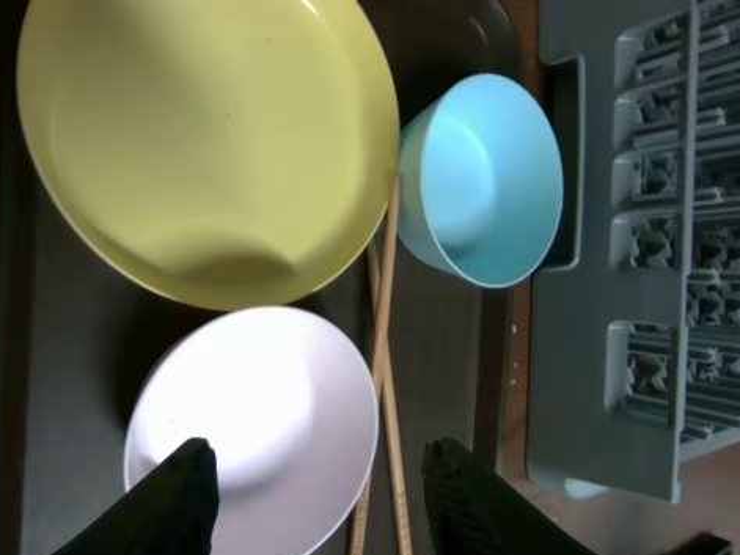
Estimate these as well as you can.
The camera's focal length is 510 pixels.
Input: In the direction the gripper is pointing, how far off is the blue bowl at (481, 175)?
Output: 10.5 inches
Input: So is the blue bowl left of the fingers, or right of them?
Output: Right
